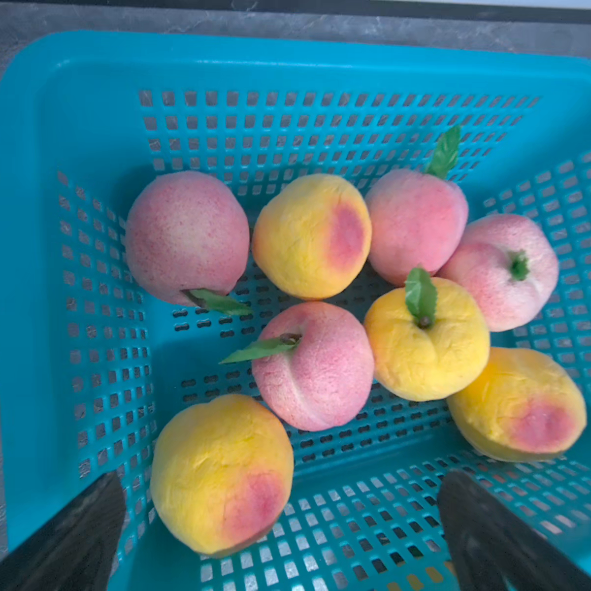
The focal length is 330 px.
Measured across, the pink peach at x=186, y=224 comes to 6.5cm.
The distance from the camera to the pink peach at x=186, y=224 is 16.7cm.
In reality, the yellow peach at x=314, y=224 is 7.1cm wide.
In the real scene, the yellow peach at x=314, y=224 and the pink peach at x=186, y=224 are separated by 6.9cm, point to point.
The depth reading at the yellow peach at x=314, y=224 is 18.4cm.
